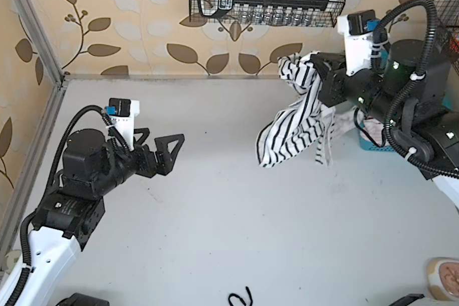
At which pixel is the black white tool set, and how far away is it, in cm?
(265, 0), 85.0 cm
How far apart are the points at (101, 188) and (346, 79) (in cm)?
42.4
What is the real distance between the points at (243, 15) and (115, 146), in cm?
44.3
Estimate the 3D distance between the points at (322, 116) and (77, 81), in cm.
83.6
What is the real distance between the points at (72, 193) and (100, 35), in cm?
68.3
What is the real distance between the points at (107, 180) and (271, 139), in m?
0.312
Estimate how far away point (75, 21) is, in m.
1.102
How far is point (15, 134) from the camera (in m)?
1.017
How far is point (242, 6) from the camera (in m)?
0.869
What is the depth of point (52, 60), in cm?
119.9
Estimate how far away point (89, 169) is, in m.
0.556
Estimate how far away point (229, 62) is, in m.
1.223
